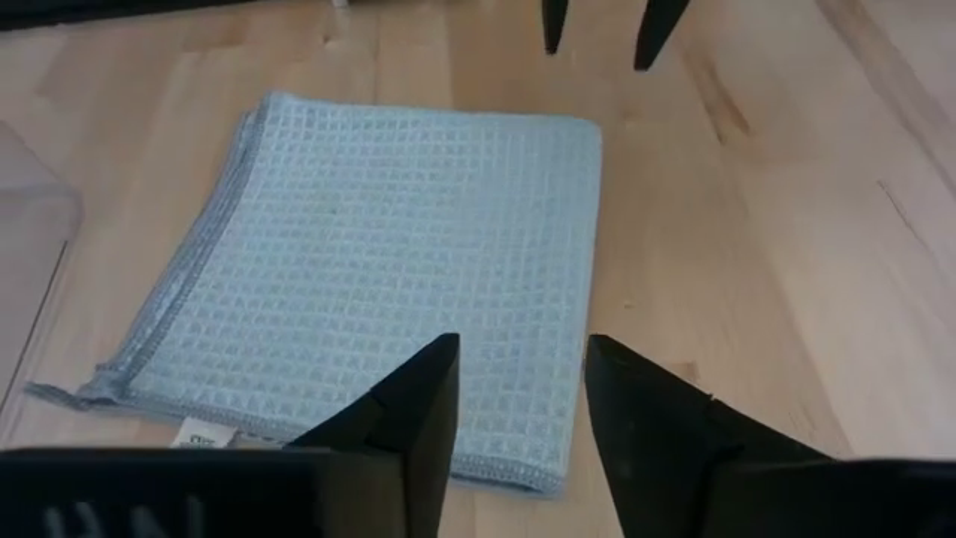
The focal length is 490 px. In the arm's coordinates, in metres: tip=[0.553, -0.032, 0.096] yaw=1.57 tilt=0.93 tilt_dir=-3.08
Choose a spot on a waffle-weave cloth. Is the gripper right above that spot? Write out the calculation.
Waffle-weave cloth: pixel (380, 269)
Spot straight below the gripper: (531, 445)
Gap right in the picture ~ -0.066 m
Gap up in the picture ~ 0.083 m
Picture right, in the arm's axes = (cos(yaw), sin(yaw)) = (cos(1.57), sin(1.57)) = (0.001, 1.000)
Picture up, in the arm's axes = (-sin(yaw), cos(yaw)) = (-1.000, 0.001)
Move = gap right * picture right + gap up * picture up = -0.066 * (0.001, 1.000) + 0.083 * (-1.000, 0.001) = (-0.083, -0.066) m
Target = tip + move = (0.553, -0.032) + (-0.083, -0.066) = (0.470, -0.098) m
Length of the move = sqrt((-0.083)**2 + (-0.066)**2) = 0.106 m
Lined up (within 0.02 m)? 0.106 >= 0.02, so no
